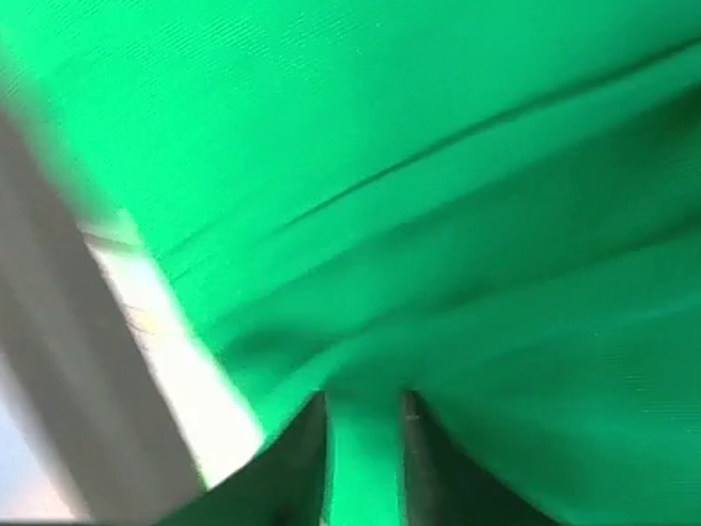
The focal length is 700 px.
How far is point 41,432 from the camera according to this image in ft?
0.972

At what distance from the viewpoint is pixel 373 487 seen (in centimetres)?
15.8

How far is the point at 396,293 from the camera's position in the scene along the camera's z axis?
0.142 m

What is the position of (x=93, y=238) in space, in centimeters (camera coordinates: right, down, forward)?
(-7.3, -0.7, 20.4)

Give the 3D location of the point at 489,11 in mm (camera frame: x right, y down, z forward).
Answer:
(22, -40, 113)

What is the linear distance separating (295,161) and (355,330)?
0.123ft

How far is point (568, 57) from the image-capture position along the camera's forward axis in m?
0.110

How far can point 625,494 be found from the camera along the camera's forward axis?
0.430ft

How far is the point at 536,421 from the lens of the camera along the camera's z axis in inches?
5.44

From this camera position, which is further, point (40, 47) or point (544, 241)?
point (40, 47)

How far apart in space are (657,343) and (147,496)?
0.212m

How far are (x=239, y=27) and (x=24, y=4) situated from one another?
5.9 cm

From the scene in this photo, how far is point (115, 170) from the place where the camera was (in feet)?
0.555

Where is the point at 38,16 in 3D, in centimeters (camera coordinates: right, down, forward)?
(-7.0, -5.5, 16.2)

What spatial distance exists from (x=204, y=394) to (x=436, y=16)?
5.25 inches

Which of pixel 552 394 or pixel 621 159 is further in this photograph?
pixel 552 394

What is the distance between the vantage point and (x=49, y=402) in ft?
0.909

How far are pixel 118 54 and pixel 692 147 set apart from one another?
11.7 centimetres

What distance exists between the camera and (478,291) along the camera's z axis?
13.3 centimetres

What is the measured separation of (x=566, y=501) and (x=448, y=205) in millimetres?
65

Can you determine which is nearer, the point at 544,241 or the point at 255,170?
the point at 544,241

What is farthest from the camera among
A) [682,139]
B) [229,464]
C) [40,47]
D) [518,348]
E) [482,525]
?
[229,464]

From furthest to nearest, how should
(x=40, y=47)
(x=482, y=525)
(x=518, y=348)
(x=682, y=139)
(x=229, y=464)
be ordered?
(x=229, y=464) → (x=40, y=47) → (x=518, y=348) → (x=682, y=139) → (x=482, y=525)
